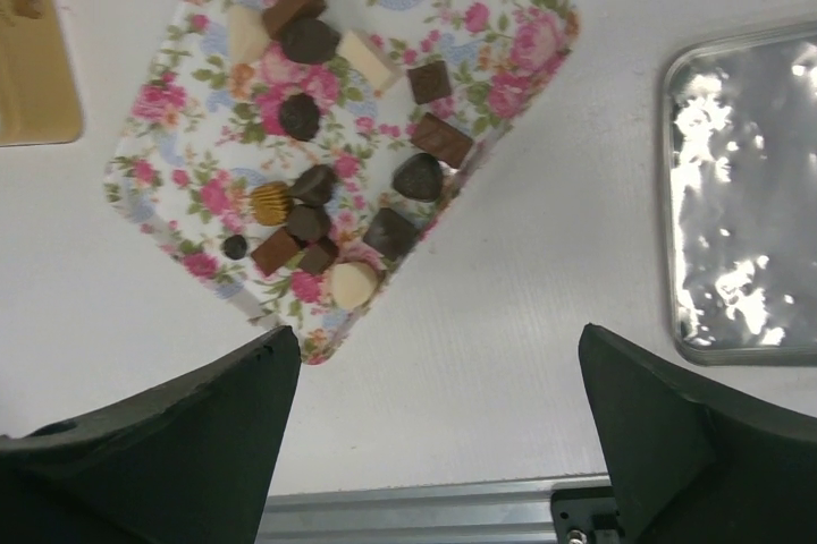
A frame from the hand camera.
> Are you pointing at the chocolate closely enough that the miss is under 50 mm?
Nope
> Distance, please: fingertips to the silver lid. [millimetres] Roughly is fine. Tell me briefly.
My estimate: 242 mm.
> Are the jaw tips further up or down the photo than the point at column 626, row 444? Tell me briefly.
The jaw tips are further up in the photo.
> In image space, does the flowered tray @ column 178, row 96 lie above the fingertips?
Yep.
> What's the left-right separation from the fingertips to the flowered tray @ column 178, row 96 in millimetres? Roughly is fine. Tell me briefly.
Roughly 183 mm to the left for the flowered tray.
